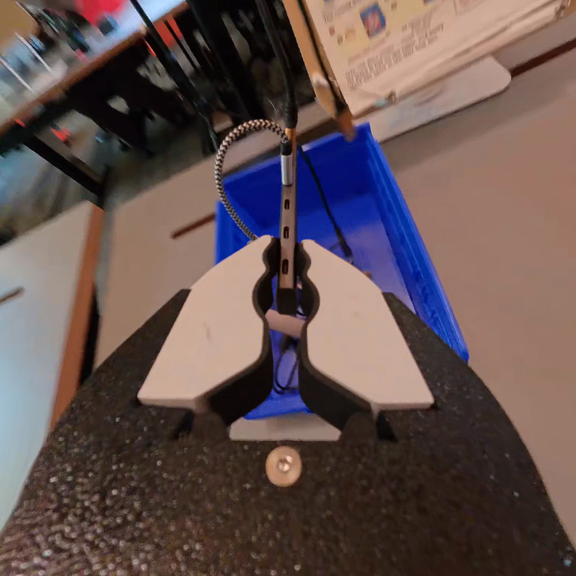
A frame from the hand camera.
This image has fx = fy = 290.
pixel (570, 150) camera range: 0.338 m
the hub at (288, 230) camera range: 0.131 m
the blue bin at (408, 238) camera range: 0.281 m
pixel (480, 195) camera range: 0.358 m
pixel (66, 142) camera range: 2.800 m
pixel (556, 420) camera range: 0.260 m
